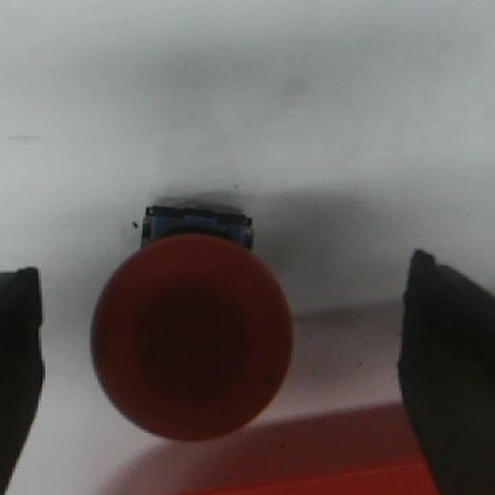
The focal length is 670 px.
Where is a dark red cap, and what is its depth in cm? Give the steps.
Position in the image: (191, 337)
Edge pixels: (191, 233), (191, 439)
Span in the image = 439 - 233 = 206 px
True span ≈ 3.9 cm
Depth = focal length × true span / span in the image = 670 × 3.9 / 206 = 12.7 cm
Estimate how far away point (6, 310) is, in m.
0.099
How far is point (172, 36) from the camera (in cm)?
20.2
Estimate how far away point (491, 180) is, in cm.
20.8
